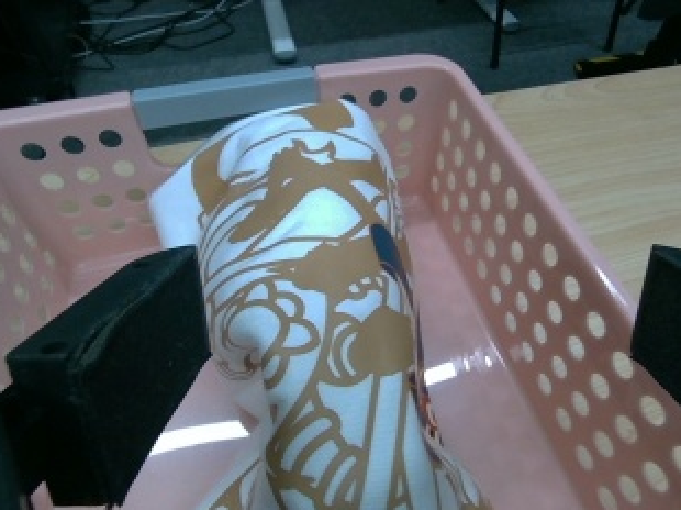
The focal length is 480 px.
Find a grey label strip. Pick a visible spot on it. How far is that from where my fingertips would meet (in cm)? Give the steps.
Where the fingertips would meet: at (423, 291), depth ≈ 11.2 cm
Grey label strip: at (220, 97), depth ≈ 20.6 cm
Ahead = object depth - fingertip depth = 20.6 - 11.2 = 9.4 cm
Right of the fingertips ≈ -7.9 cm
Down from the fingertips ≈ -7.9 cm
Straight-line distance = √(ahead² + right² + down²) = √(9.4² + (-7.9)² + (-7.9)²) = 14.6 cm
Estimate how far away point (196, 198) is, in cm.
20.6
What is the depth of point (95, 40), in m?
1.526
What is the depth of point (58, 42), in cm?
131.3
